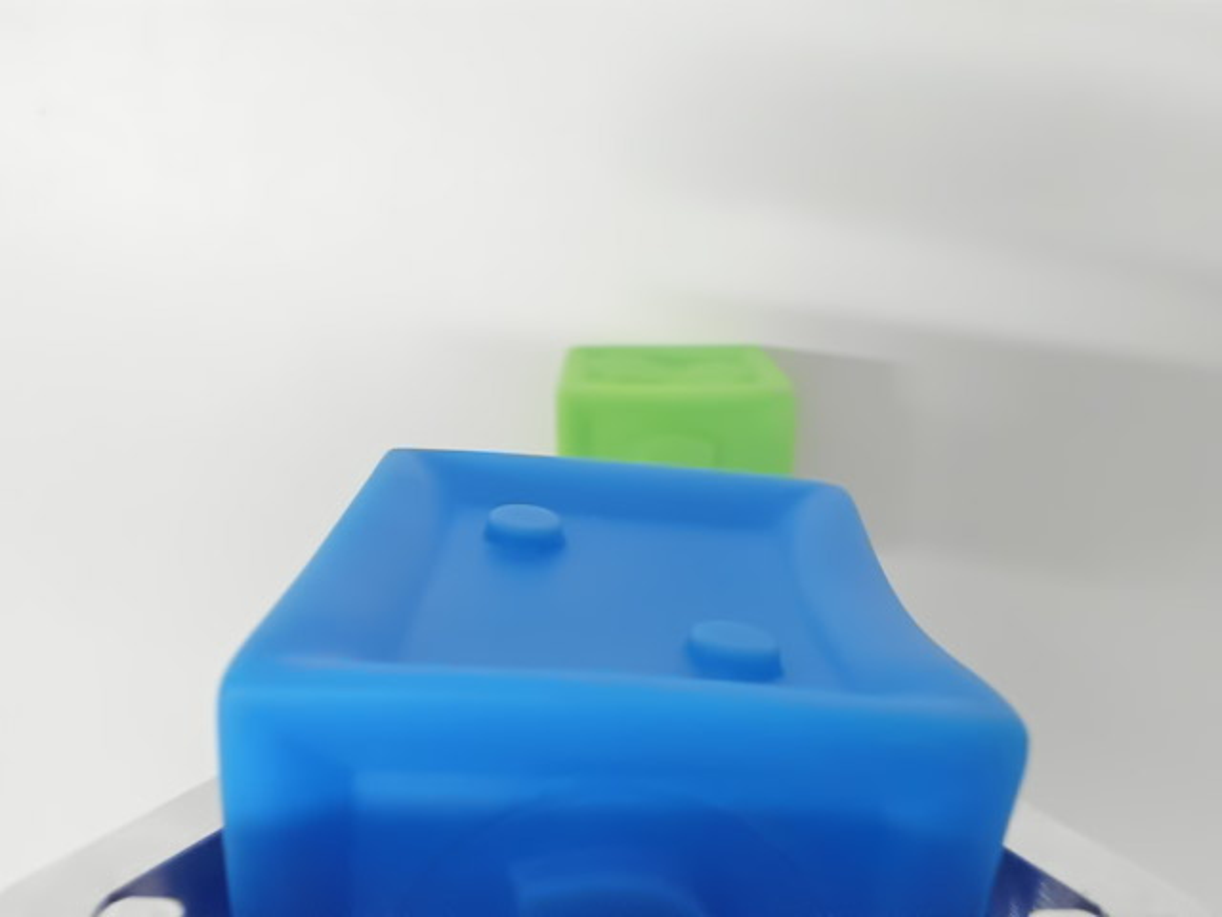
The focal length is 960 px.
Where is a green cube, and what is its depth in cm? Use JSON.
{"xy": [673, 405], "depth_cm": 21.5}
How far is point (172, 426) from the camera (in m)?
0.267
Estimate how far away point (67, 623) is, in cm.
28.3
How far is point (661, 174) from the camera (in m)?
0.249
